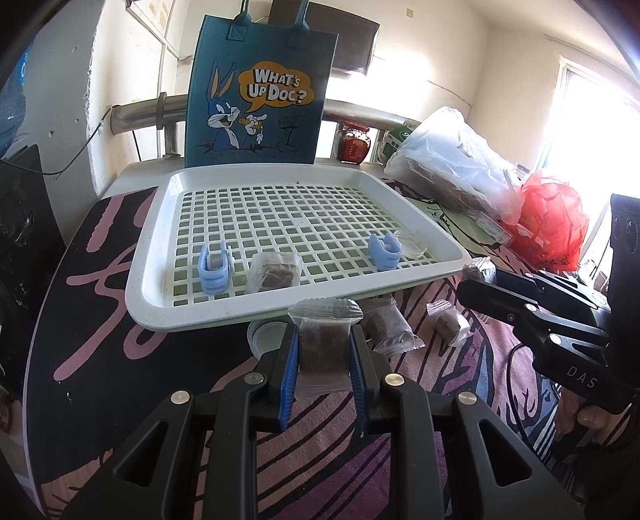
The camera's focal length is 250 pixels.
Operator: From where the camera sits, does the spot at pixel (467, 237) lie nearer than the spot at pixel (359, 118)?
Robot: yep
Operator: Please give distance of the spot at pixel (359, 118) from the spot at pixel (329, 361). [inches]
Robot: 24.1 inches
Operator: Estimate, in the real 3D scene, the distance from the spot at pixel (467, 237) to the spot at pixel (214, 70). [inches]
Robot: 20.1 inches
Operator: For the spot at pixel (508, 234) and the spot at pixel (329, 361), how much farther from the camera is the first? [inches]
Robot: 9.9 inches
